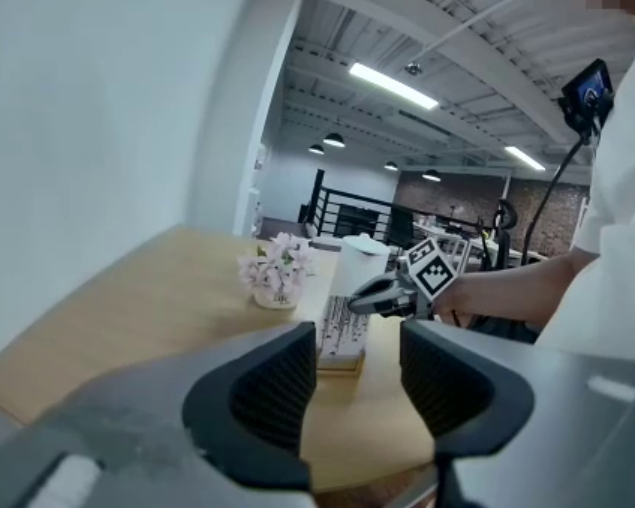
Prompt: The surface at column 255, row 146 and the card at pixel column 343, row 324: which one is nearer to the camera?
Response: card at pixel column 343, row 324

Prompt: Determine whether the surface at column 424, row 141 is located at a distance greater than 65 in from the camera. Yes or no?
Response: yes

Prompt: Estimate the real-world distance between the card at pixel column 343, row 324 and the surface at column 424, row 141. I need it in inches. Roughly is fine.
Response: 168

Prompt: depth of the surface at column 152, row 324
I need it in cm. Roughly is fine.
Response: 43

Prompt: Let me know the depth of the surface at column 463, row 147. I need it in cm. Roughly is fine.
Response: 326

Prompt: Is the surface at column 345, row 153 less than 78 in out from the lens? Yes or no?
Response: no

